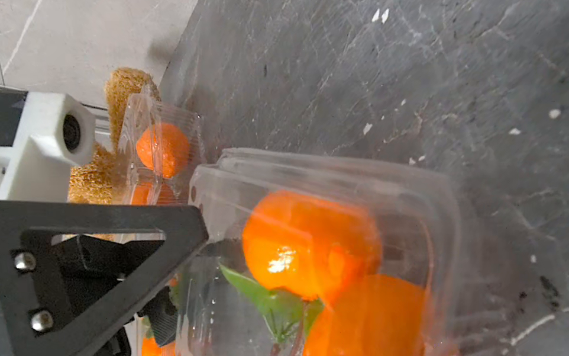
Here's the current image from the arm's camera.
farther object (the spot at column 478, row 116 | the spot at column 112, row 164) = spot at column 112, row 164
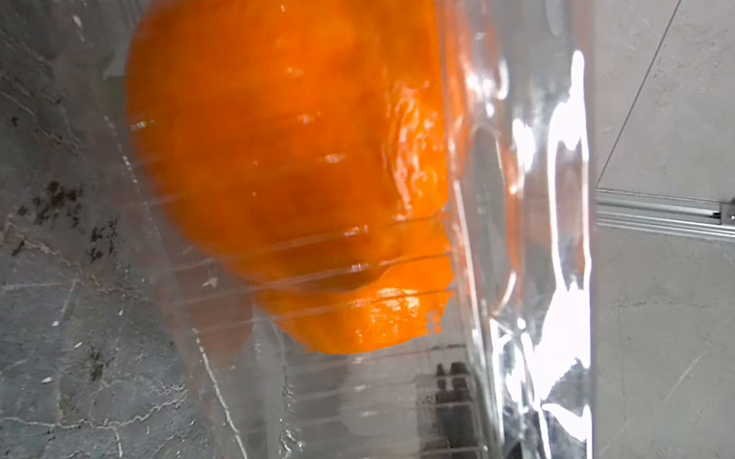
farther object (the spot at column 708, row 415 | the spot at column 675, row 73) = spot at column 708, row 415
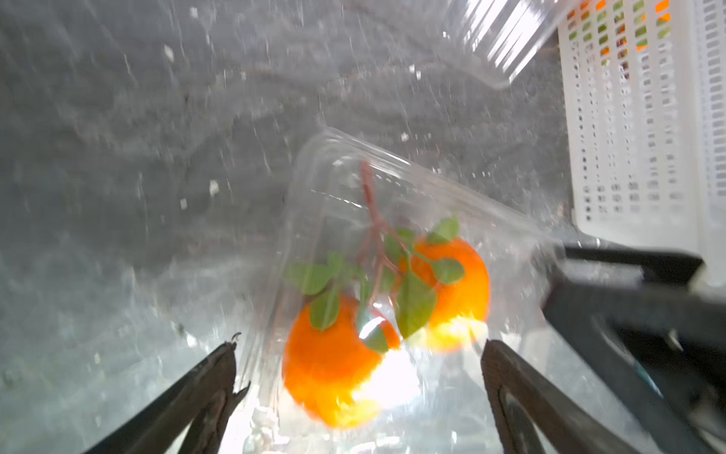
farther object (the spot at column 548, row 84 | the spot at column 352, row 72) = spot at column 548, row 84
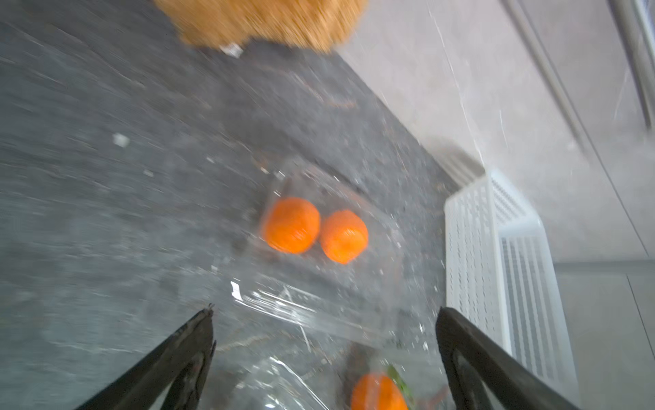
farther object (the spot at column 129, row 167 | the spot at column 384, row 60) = spot at column 384, row 60
